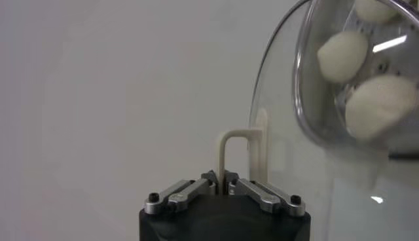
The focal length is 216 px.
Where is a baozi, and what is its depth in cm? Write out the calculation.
Pixel: (342, 56)
Edge pixels: (328, 40), (358, 71)
Span in pixels = √((358 − 328)² + (71 − 40)²) = 43 px
Physical span ≈ 6.4 cm
Depth = focal length × physical span / span in pixels = 216 × 6.4 / 43 = 32.1 cm
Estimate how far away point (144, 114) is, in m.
0.54
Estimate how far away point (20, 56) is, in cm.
53.7
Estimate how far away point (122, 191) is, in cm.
53.1
